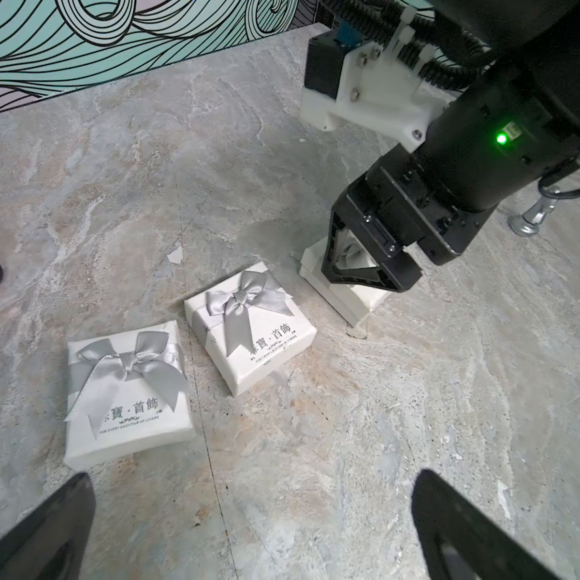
how far is the hand from the box at (280, 333) at the finger tips
[cm] Reply in plain English. roughly 14.9 cm
